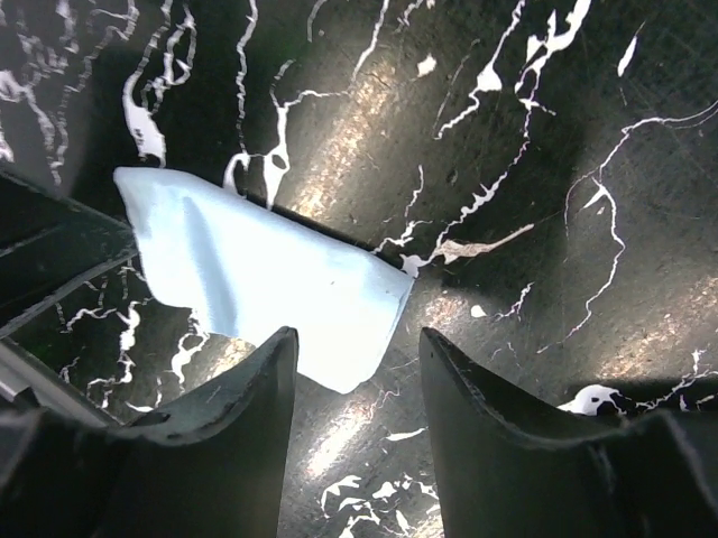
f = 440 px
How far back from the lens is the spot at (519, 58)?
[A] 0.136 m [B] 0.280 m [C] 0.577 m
A
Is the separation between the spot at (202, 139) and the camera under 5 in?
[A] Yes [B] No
B
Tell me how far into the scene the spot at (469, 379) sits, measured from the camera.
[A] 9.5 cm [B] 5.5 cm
A
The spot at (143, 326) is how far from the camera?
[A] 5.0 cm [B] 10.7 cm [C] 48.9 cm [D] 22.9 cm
D
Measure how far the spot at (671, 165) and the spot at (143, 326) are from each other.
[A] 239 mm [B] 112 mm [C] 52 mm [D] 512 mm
A
